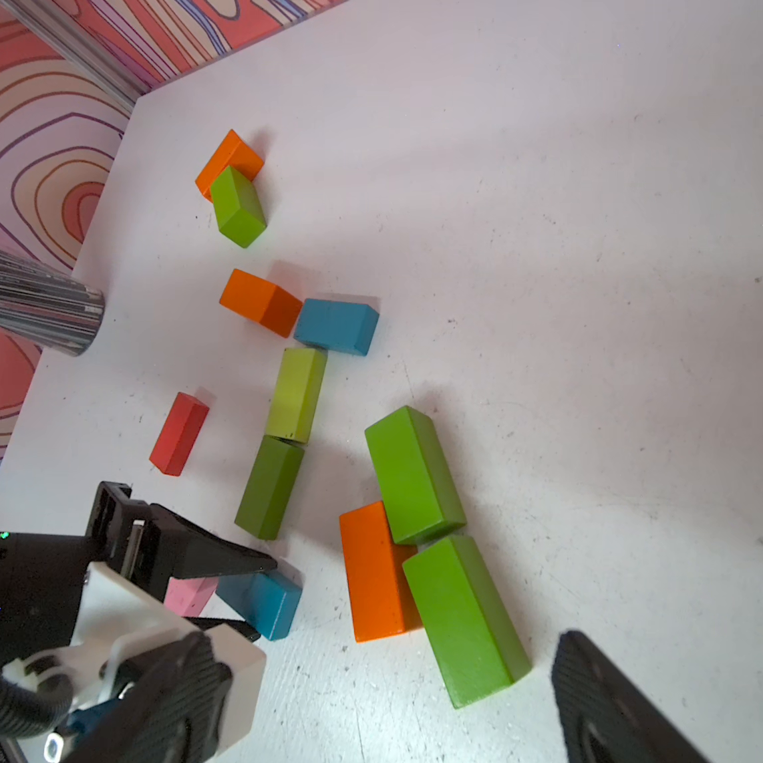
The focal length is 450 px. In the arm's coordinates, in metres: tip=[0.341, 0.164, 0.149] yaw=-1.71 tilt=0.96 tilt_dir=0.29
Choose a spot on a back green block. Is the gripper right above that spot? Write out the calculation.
Back green block: at (479, 653)
Spot straight below the gripper: (544, 621)
Gap right in the picture ≈ -0.023 m
Gap up in the picture ≈ -0.011 m
Picture right, in the arm's axes = (cos(yaw), sin(yaw)) = (cos(-1.71), sin(-1.71)) = (-0.139, -0.990)
Picture up, in the arm's axes = (-sin(yaw), cos(yaw)) = (0.990, -0.139)
Move = gap right × picture right + gap up × picture up = -0.023 × (-0.139, -0.990) + (-0.011) × (0.990, -0.139) = (-0.008, 0.024) m
New position = tip + move = (0.341, 0.164) + (-0.008, 0.024) = (0.333, 0.188) m
Distance to move = √((-0.008)² + 0.024²) = 0.025 m
Lined up (within 0.02 m)? 0.025 ≥ 0.02, so no
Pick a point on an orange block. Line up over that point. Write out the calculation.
Orange block: at (385, 613)
Spot straight below the gripper: (544, 621)
Gap right in the picture ≈ -0.069 m
Gap up in the picture ≈ 0.001 m
Picture right, in the arm's axes = (cos(yaw), sin(yaw)) = (cos(-1.71), sin(-1.71)) = (-0.139, -0.990)
Picture up, in the arm's axes = (-sin(yaw), cos(yaw)) = (0.990, -0.139)
Move = gap right × picture right + gap up × picture up = -0.069 × (-0.139, -0.990) + 0.001 × (0.990, -0.139) = (0.011, 0.068) m
New position = tip + move = (0.341, 0.164) + (0.011, 0.068) = (0.352, 0.232) m
Distance to move = √(0.011² + 0.068²) = 0.069 m
Lined up before the move (within 0.02 m)? 0.069 ≥ 0.02, so no
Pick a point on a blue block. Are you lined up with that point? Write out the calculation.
Blue block: at (337, 327)
Spot straight below the gripper: (544, 621)
Gap right in the picture ≈ -0.113 m
Gap up in the picture ≈ 0.165 m
Picture right, in the arm's axes = (cos(yaw), sin(yaw)) = (cos(-1.71), sin(-1.71)) = (-0.139, -0.990)
Picture up, in the arm's axes = (-sin(yaw), cos(yaw)) = (0.990, -0.139)
Move = gap right × picture right + gap up × picture up = -0.113 × (-0.139, -0.990) + 0.165 × (0.990, -0.139) = (0.179, 0.089) m
New position = tip + move = (0.341, 0.164) + (0.179, 0.089) = (0.520, 0.253) m
Distance to move = √(0.179² + 0.089²) = 0.200 m
Lined up (within 0.02 m)? 0.200 ≥ 0.02, so no
